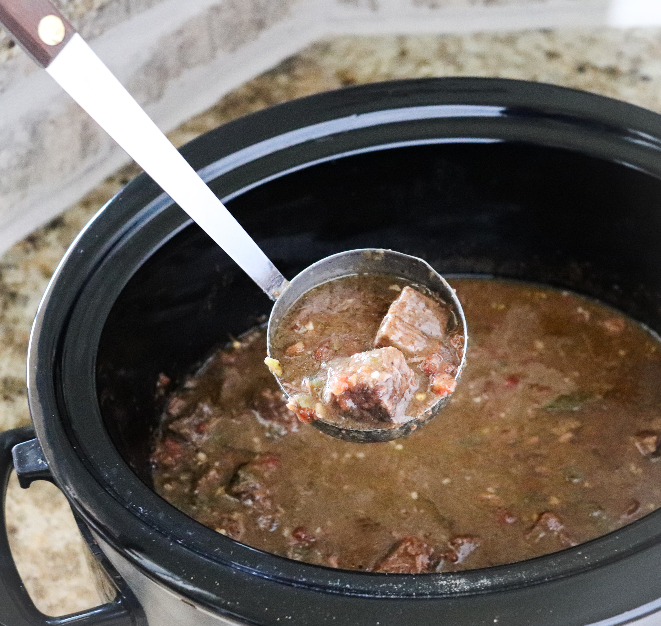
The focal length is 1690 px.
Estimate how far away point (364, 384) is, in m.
0.684
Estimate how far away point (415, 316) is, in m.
0.707
